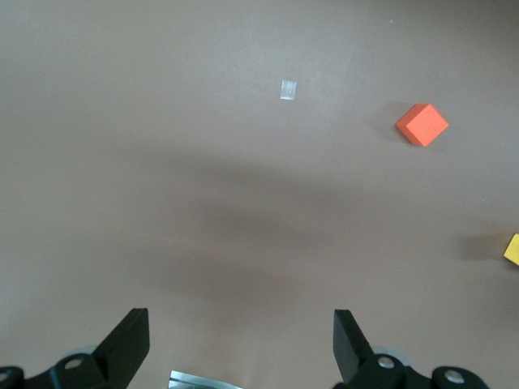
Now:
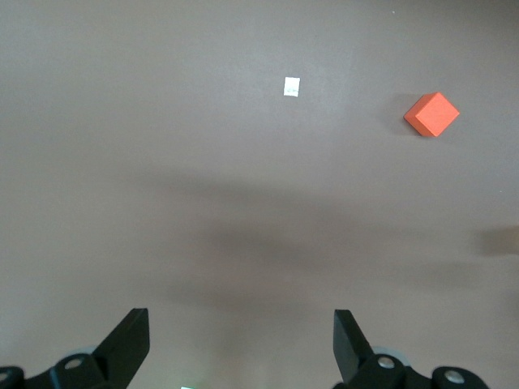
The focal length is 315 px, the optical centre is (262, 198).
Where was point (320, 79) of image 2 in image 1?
[316, 83]
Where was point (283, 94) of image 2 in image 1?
[279, 97]
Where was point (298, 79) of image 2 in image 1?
[294, 83]
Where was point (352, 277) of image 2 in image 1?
[338, 274]
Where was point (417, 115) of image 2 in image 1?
[408, 124]
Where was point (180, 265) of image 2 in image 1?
[174, 257]
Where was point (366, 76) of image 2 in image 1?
[362, 83]
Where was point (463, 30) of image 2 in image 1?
[457, 43]
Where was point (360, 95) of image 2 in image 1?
[354, 101]
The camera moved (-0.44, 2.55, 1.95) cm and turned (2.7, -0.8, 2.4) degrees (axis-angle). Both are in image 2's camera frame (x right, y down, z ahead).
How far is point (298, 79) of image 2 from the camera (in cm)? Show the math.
Same point in image 1: (294, 83)
Lens distortion: small
With the camera's turn undone = (294, 83) rotated by (-2.7, 0.8, -2.4) degrees = (293, 98)
Shift in y = 98 − 79 = 19 px
Pixels from centre = 98 − 198 = -100 px
Depth = (focal length × move down − pixels from centre × move ahead) ÷ shift = (315 × 2.55 − (-100) × 1.95) ÷ 19 = (803.25 − (-195)) ÷ 19 = 998.25 ÷ 19 = 52.5 cm
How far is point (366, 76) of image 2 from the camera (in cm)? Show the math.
Same point in image 1: (362, 83)
Lens distortion: small
With the camera's turn undone = (362, 83) rotated by (-2.7, 0.8, -2.4) degrees = (361, 95)
Shift in y = 95 − 76 = 19 px
Pixels from centre = 95 − 198 = -103 px
Depth = (focal length × move down − pixels from centre × move ahead) ÷ shift = (315 × 2.55 − (-103) × 1.95) ÷ 19 = (803.25 − (-200.85)) ÷ 19 = 1004.1 ÷ 19 = 52.8 cm
